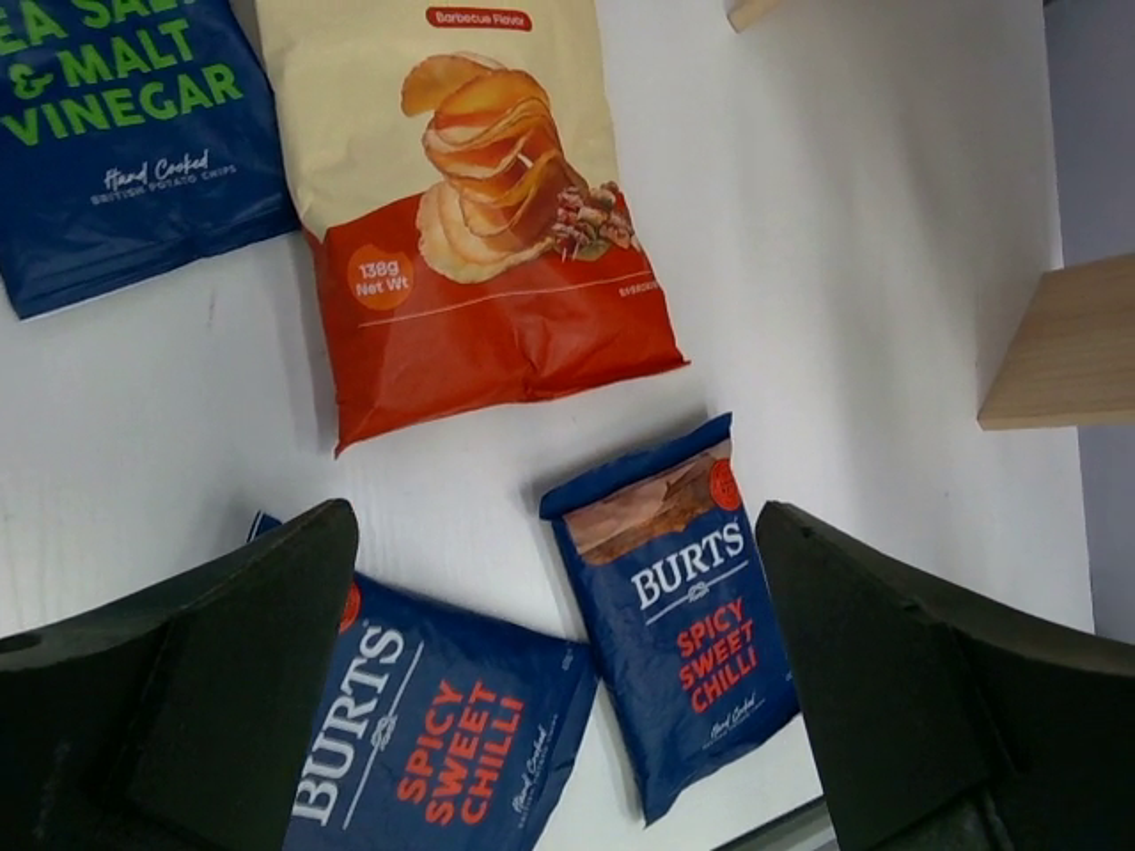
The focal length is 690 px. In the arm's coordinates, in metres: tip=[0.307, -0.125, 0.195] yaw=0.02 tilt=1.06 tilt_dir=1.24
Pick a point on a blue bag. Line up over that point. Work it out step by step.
Blue bag: at (144, 163)
Spot straight below the gripper: (342, 503)
Gap right in the picture ≈ -0.084 m
Gap up in the picture ≈ 0.128 m
Picture right, in the arm's axes = (cos(yaw), sin(yaw)) = (cos(0.02), sin(0.02)) = (1.000, 0.020)
Picture up, in the arm's axes = (-sin(yaw), cos(yaw)) = (-0.020, 1.000)
Move = gap right * picture right + gap up * picture up = -0.084 * (1.000, 0.020) + 0.128 * (-0.020, 1.000) = (-0.087, 0.126) m
Target = tip + move = (0.307, -0.125) + (-0.087, 0.126) = (0.220, 0.001) m
Distance to move = sqrt((-0.087)^2 + 0.126^2) = 0.153 m
Lined up before moving (within 0.02 m)? 0.153 >= 0.02, so no
